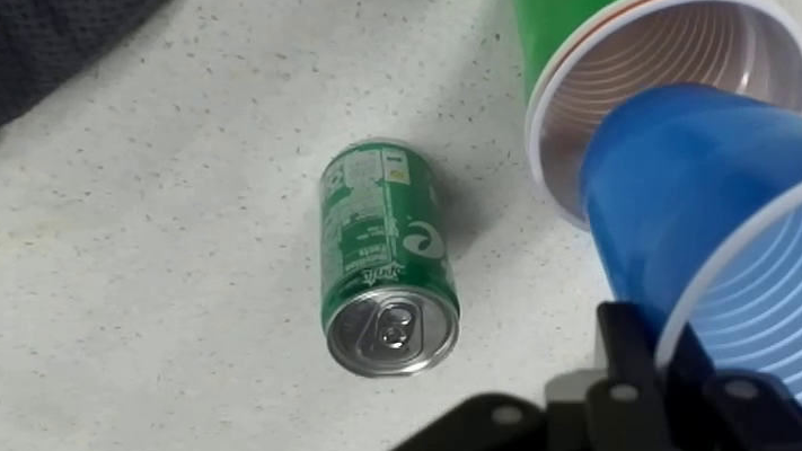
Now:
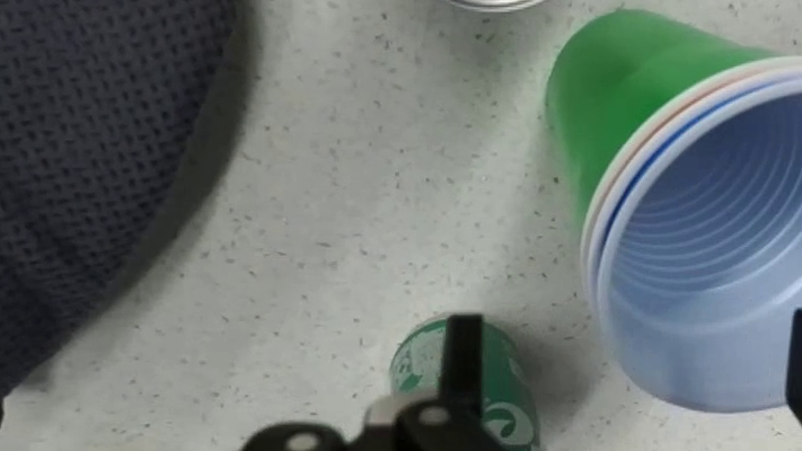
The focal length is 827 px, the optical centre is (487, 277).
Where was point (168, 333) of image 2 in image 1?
[122, 111]
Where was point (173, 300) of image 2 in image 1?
[131, 81]
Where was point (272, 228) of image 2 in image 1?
[236, 31]
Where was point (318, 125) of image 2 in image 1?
out of view
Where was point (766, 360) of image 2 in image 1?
hidden
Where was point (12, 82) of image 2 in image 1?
out of view
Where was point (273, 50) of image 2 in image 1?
out of view
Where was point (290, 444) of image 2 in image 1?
on the gripper
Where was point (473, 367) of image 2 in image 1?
on the gripper
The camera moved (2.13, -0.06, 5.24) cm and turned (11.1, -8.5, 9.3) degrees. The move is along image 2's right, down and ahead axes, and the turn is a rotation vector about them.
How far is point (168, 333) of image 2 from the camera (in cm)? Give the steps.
Match in image 1: (122, 111)
Lens distortion: small
With the camera's turn undone = (122, 111) rotated by (-11.1, 8.5, -9.3) degrees = (256, 325)
Parallax in x = 256 - 168 = 88 px
Pixels from centre = 256 - 487 = -231 px
Depth = (focal length * move right - pixels from centre * move ahead) / parallax = (827 * 2.13 - (-231) * 5.24) / 88 = (1761.51 - (-1210.44)) / 88 = 2971.95 / 88 = 33.8 cm
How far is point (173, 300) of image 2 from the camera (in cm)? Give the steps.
Match in image 1: (131, 81)
Lens distortion: small
With the camera's turn undone = (131, 81) rotated by (-11.1, 8.5, -9.3) degrees = (262, 296)
Parallax in x = 262 - 173 = 89 px
Pixels from centre = 262 - 487 = -225 px
Depth = (focal length * move right - pixels from centre * move ahead) / parallax = (827 * 2.13 - (-225) * 5.24) / 89 = (1761.51 - (-1179)) / 89 = 2940.51 / 89 = 33.0 cm
